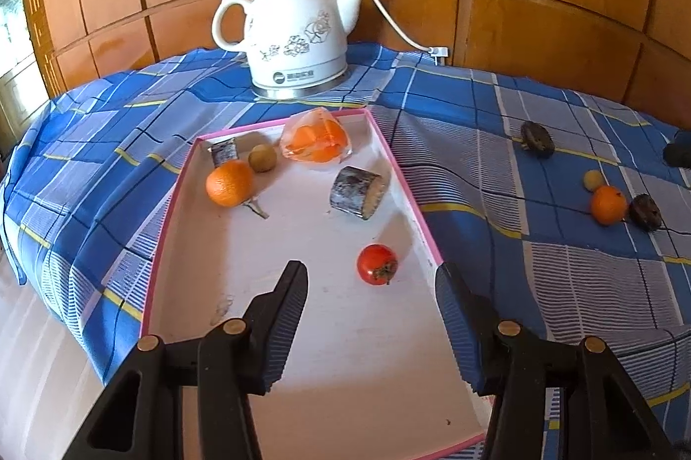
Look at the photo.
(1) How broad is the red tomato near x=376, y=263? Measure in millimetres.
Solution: 25 millimetres
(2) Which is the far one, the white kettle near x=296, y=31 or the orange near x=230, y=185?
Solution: the white kettle
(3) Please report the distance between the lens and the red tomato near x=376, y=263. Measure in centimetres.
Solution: 18.0 centimetres
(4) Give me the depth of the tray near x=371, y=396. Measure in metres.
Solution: 0.140 metres
